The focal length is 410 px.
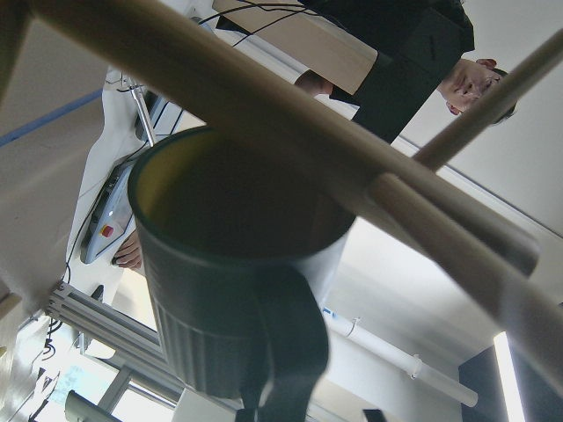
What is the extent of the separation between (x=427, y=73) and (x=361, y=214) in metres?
0.933

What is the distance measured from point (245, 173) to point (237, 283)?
60mm

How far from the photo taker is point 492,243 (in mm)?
124

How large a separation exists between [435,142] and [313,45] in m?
0.913

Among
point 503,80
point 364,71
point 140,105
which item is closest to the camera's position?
point 503,80

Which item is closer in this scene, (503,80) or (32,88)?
(503,80)

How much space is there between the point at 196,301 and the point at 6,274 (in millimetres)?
465

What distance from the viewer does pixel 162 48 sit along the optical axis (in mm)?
117

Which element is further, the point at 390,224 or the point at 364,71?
the point at 364,71

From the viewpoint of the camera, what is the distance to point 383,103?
100.3 cm

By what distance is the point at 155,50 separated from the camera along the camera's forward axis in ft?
0.386

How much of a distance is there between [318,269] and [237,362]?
0.152ft

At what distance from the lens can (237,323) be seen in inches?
5.27

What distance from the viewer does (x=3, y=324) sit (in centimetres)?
51.3

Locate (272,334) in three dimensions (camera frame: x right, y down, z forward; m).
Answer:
(-0.003, 0.032, 0.106)

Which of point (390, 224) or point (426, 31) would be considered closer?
point (390, 224)

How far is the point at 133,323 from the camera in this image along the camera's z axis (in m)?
0.683

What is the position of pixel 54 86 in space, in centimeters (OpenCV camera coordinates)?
(-20.6, -11.5, 36.8)

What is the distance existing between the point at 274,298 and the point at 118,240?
1174 millimetres

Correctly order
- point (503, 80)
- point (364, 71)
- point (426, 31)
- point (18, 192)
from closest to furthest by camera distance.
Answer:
1. point (503, 80)
2. point (18, 192)
3. point (426, 31)
4. point (364, 71)

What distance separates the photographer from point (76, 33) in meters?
0.120

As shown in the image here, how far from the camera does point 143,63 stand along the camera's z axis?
0.120 m

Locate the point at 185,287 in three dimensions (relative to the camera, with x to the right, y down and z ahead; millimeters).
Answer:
(-31, 24, 130)
